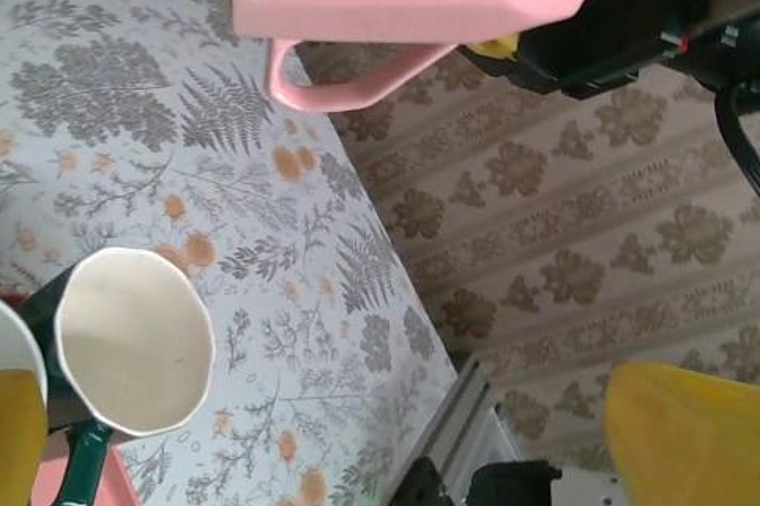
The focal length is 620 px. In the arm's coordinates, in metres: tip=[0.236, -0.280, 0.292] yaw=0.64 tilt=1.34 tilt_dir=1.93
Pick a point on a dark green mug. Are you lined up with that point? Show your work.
Dark green mug: pixel (128, 342)
Spot straight below the gripper: below the image
Offset right in the image ≈ 0.080 m
Offset up in the image ≈ 0.105 m
Image right, in the arm's axes = (cos(yaw), sin(yaw)) = (cos(0.64), sin(0.64)) = (0.802, 0.597)
Image up, in the arm's axes = (-sin(yaw), cos(yaw)) = (-0.597, 0.802)
Move = offset right × image right + offset up × image up = 0.080 × (0.802, 0.597) + 0.105 × (-0.597, 0.802) = (0.001, 0.132) m
Target = tip + move = (0.236, -0.280) + (0.001, 0.132) = (0.237, -0.148) m
Distance to move = √(0.001² + 0.132²) = 0.132 m
Lined up (within 0.02 m)? 0.132 ≥ 0.02, so no
